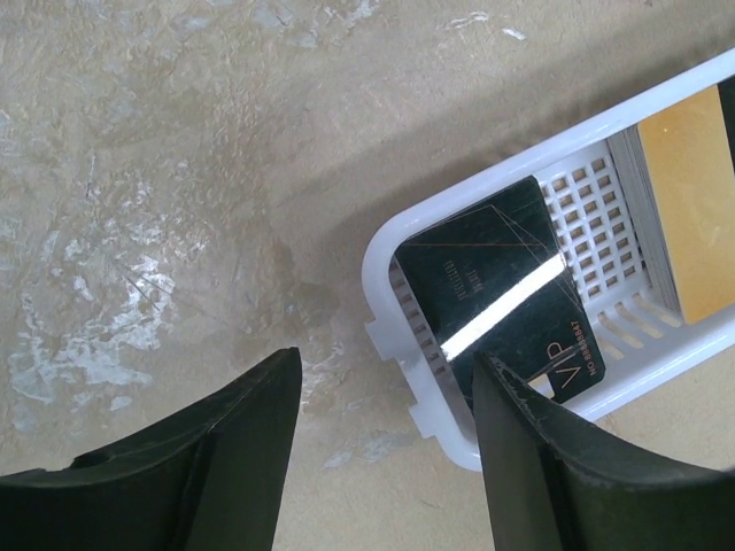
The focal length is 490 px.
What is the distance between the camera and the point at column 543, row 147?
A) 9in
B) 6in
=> B)
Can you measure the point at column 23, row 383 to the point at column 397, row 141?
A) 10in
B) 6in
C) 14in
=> B)
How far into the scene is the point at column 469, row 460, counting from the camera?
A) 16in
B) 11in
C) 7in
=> C)
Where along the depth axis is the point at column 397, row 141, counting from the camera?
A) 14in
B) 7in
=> B)
